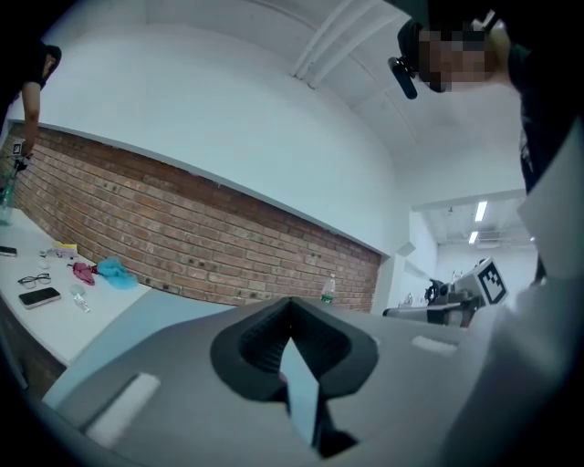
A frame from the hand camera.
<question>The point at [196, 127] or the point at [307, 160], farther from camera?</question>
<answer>the point at [307, 160]</answer>
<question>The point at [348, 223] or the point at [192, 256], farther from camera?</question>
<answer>the point at [348, 223]</answer>
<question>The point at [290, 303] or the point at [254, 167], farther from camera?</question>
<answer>the point at [254, 167]</answer>
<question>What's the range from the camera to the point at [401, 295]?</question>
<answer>176.7 centimetres</answer>
